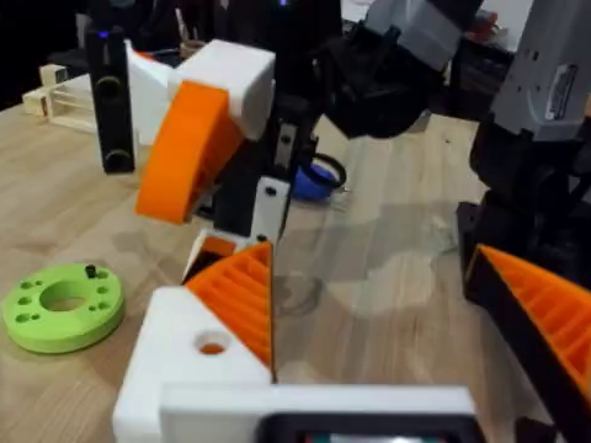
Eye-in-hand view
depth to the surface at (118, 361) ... 326 millimetres.
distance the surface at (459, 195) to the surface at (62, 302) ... 512 millimetres.
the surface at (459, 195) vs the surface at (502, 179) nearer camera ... The surface at (502, 179).
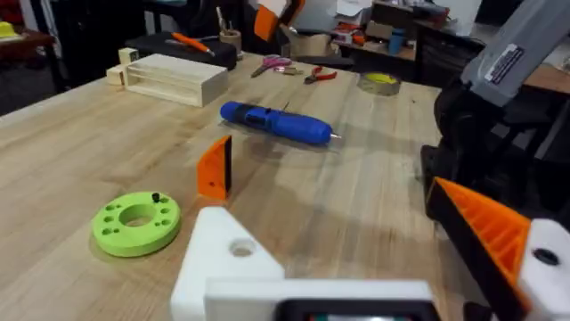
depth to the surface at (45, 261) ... 322 millimetres.
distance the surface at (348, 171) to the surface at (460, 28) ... 1905 millimetres.
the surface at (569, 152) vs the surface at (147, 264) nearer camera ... The surface at (147, 264).
